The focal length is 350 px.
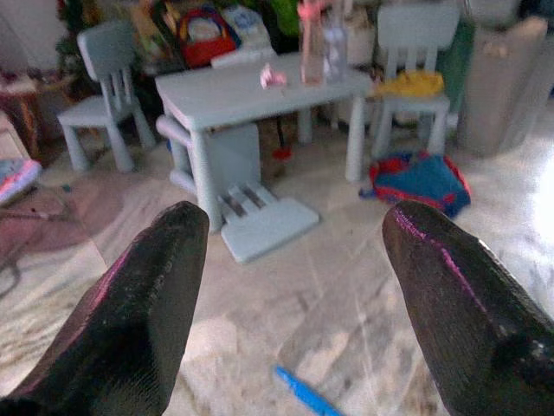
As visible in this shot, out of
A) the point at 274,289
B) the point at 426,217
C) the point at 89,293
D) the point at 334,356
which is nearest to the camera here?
the point at 89,293

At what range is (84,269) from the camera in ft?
4.113

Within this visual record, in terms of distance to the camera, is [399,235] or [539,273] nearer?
[399,235]

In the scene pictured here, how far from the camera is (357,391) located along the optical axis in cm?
86.7

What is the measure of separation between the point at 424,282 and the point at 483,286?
0.053 feet

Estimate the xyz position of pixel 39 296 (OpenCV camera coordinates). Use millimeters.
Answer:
(-786, 309, 1167)

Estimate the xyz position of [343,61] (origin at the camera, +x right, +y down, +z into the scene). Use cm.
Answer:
(23.8, -50.7, 125.3)

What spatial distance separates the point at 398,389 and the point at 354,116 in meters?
0.971

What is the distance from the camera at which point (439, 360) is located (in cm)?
7.3

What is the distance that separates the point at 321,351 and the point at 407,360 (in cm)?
22.3

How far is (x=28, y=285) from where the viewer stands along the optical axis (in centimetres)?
120.6

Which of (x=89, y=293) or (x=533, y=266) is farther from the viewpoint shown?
(x=533, y=266)

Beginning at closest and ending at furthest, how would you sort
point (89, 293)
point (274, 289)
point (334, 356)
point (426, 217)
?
point (89, 293)
point (426, 217)
point (334, 356)
point (274, 289)

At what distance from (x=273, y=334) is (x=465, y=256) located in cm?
99.5

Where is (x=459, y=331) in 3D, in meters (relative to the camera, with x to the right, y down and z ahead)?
(0.034, 0.024, 0.066)

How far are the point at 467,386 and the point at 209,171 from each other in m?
1.200

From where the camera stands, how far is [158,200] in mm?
1539

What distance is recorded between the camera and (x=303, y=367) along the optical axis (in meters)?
0.917

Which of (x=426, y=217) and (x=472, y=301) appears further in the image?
(x=426, y=217)

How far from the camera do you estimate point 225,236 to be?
50.46 inches

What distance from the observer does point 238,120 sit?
1.180 m

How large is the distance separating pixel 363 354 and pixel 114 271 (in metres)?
0.990

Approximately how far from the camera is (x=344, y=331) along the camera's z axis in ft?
3.252
